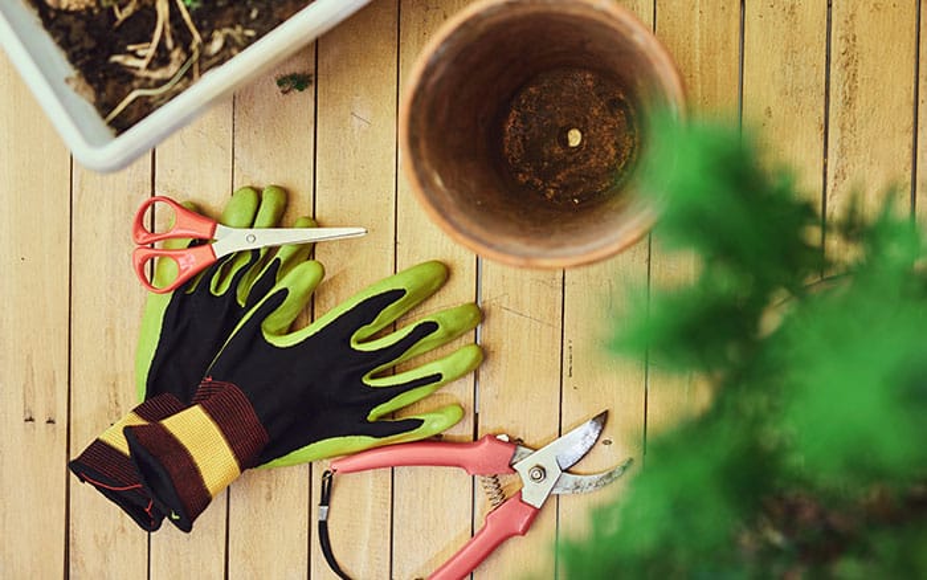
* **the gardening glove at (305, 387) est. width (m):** 0.108
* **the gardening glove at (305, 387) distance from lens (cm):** 92.5
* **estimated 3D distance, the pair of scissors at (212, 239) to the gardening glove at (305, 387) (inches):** 4.4
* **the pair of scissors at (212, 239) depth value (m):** 0.924
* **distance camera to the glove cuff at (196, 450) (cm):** 91.3
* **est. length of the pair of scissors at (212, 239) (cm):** 14.8
